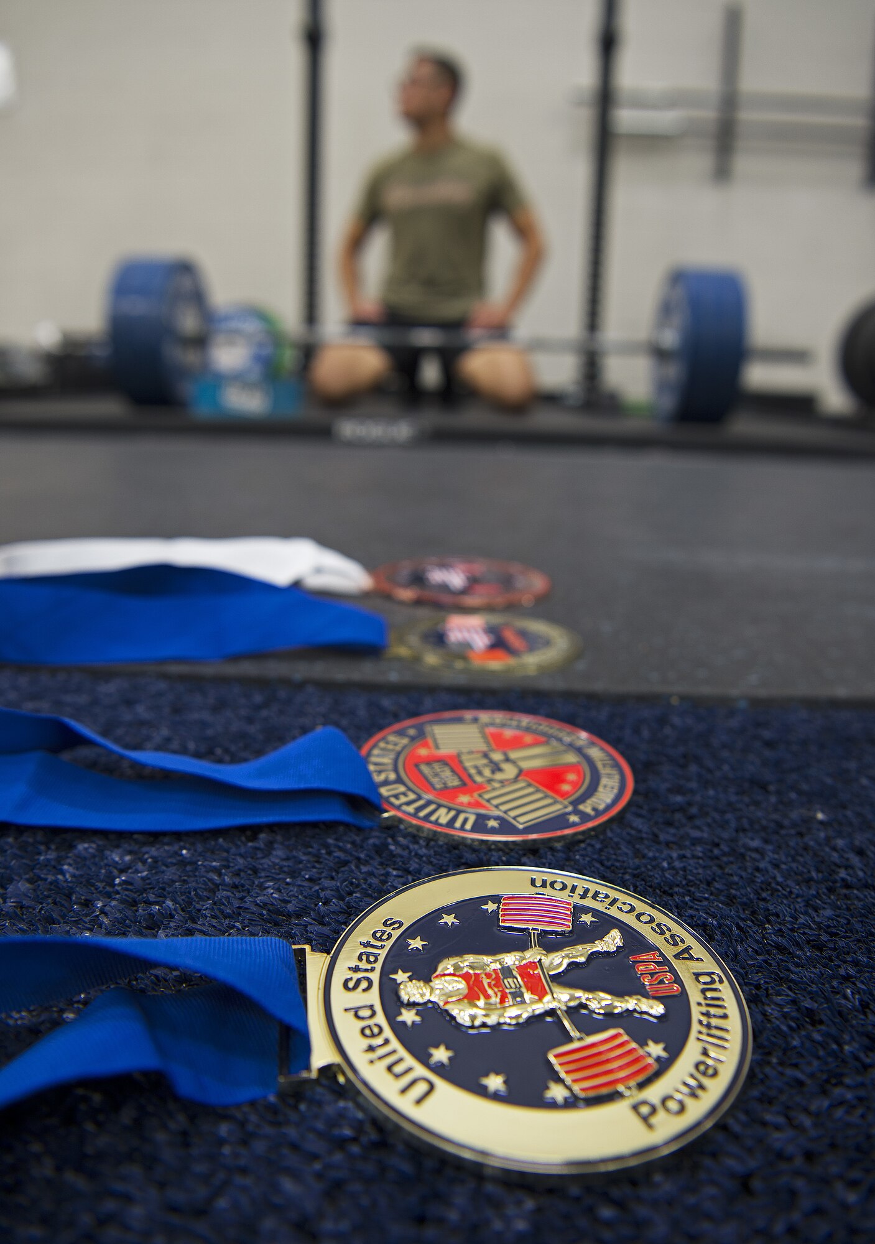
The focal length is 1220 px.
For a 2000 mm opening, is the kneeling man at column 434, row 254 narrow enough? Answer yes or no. yes
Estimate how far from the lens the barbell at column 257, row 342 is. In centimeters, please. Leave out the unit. 358.3
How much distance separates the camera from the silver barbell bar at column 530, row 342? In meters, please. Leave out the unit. 3.498
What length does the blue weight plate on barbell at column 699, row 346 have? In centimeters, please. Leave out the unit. 42.1
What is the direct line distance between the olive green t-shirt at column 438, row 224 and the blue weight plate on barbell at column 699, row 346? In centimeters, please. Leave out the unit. 105.1
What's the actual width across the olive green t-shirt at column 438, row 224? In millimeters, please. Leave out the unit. 417
